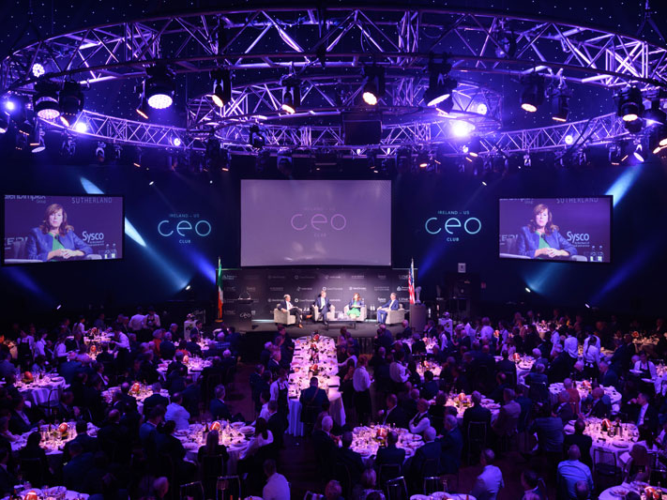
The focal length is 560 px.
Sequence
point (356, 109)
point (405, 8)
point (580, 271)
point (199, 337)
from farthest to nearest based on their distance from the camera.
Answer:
point (580, 271)
point (199, 337)
point (356, 109)
point (405, 8)

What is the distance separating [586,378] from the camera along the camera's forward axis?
1118cm

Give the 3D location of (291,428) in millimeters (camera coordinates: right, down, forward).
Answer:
(-764, 3228, 10177)

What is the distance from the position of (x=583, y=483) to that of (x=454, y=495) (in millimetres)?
1367

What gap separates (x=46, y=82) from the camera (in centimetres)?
846

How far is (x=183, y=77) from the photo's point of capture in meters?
15.1

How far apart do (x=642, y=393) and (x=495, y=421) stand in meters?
2.21

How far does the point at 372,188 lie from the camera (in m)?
20.2

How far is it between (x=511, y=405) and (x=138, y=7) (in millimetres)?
11262

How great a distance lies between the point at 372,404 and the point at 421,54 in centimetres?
731

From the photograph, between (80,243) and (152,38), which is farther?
(80,243)

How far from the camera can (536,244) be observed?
1781 cm

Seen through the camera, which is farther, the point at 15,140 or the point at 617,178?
the point at 617,178

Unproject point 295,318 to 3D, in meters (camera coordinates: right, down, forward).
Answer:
(-1.29, 2.29, 18.79)

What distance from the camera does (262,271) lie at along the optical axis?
63.6ft

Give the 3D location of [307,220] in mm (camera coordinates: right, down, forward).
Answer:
(-937, -1038, 20053)

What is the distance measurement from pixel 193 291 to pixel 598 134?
44.2 feet

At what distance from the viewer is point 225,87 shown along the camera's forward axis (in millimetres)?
8119

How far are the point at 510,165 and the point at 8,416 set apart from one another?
45.0 ft

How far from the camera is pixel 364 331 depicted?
17.8 meters

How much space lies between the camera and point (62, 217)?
52.1 ft

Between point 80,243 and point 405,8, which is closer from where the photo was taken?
point 405,8

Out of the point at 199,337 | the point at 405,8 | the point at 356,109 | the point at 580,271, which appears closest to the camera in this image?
the point at 405,8
